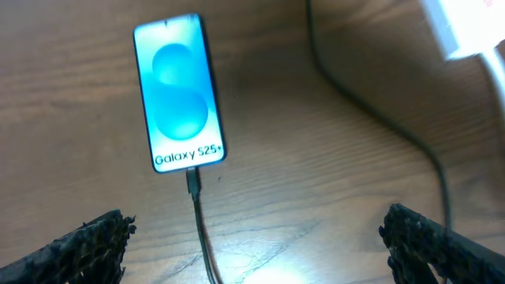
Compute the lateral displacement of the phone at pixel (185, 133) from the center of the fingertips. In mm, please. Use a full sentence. Compared with the fingertips, the phone at pixel (185, 133) sits off to the side by 65 mm left.
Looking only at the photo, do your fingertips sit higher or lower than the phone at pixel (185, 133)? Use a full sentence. In the photo, the fingertips appear lower than the phone at pixel (185, 133).
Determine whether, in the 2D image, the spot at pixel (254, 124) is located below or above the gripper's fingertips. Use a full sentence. The spot at pixel (254, 124) appears above the gripper's fingertips in the 2D image.
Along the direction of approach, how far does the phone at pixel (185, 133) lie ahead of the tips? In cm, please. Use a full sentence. Counting only the direction the gripper points, the phone at pixel (185, 133) is ahead of the jaw tips by 16.0 cm.
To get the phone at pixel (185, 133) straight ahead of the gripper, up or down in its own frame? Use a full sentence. For pointing at the phone at pixel (185, 133), the required vertical shift in the tool frame is down.
